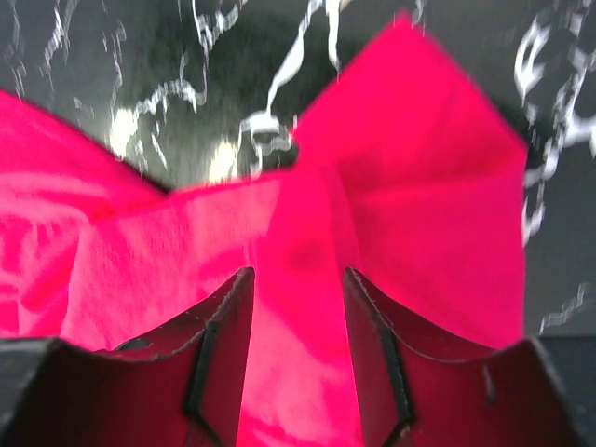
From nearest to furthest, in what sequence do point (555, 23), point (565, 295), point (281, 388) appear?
point (555, 23)
point (565, 295)
point (281, 388)

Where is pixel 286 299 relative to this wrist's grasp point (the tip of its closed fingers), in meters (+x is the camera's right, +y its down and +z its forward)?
(-0.006, 0.016, 0.031)

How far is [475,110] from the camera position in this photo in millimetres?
162

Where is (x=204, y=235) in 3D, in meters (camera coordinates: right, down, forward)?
(-0.048, 0.004, 0.181)

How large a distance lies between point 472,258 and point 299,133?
10.2 centimetres

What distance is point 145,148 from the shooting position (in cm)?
20.4

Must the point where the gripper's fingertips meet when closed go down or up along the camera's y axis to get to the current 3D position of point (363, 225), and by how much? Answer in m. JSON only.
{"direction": "up", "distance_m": 0.020}

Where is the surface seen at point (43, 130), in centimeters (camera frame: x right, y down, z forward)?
(-15.1, -5.6, 21.0)

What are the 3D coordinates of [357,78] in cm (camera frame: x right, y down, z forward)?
(2.6, -7.0, 17.0)

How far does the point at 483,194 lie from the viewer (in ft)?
0.524

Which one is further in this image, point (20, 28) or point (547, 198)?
point (20, 28)

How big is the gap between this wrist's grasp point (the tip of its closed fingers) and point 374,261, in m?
0.042

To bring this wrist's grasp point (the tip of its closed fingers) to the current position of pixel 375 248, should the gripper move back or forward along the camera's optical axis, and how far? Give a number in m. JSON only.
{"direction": "forward", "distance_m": 0.021}

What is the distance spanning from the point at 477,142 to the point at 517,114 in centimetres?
2.1

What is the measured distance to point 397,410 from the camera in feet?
0.225

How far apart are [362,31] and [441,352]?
5.92 inches

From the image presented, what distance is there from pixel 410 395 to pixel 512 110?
0.485 ft

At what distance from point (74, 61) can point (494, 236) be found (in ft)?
0.778

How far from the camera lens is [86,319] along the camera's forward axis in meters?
0.205

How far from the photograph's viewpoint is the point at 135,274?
197mm

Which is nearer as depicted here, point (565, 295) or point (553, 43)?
point (553, 43)

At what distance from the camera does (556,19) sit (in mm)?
149

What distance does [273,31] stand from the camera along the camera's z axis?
0.174m

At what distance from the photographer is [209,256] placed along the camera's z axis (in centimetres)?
18.2

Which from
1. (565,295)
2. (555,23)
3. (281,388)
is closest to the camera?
(555,23)

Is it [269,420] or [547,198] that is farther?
[269,420]

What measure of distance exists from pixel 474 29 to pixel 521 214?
8.5cm
